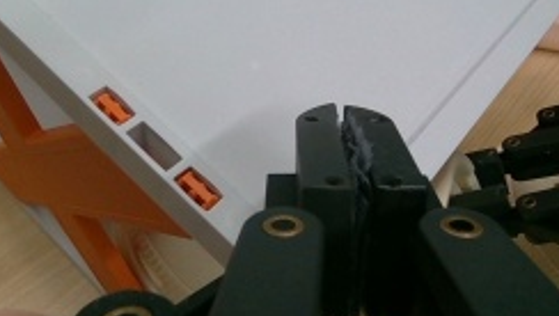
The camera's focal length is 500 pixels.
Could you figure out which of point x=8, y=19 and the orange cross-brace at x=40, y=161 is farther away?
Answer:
The orange cross-brace at x=40, y=161
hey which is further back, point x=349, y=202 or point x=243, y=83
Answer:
Point x=243, y=83
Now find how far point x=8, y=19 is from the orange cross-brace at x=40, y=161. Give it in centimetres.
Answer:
About 6.9 centimetres
